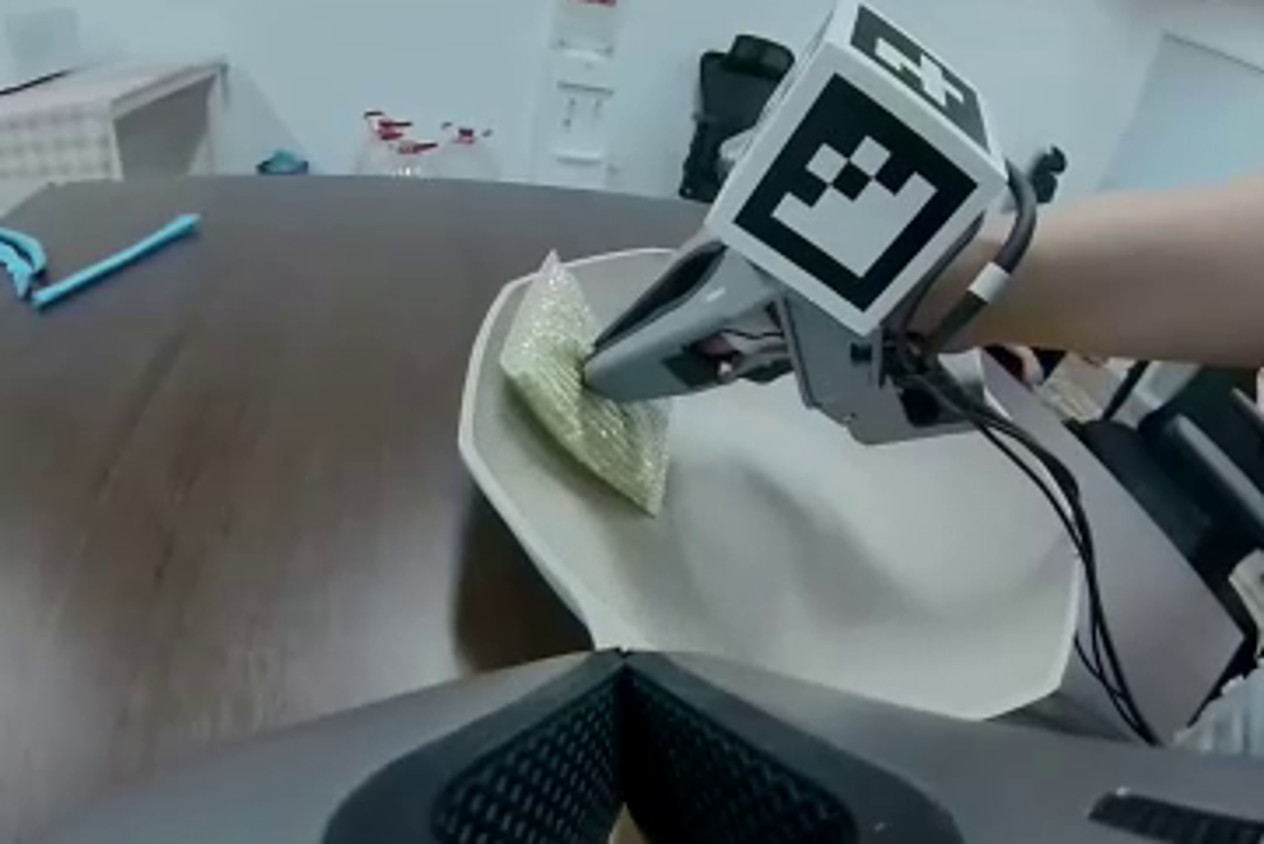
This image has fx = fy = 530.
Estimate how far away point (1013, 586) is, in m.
0.235
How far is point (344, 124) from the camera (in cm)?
208.9
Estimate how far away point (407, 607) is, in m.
0.220
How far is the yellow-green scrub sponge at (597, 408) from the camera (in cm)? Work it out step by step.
Physical size: about 12.1 cm
Endpoints: (523, 305), (660, 495)
Apparent size = sqrt((660 - 523)^2 + (495 - 305)^2) = 234 px
Distance from the camera = focal length * physical size / apparent size = 530 * 12.1 / 234 = 27.4 cm
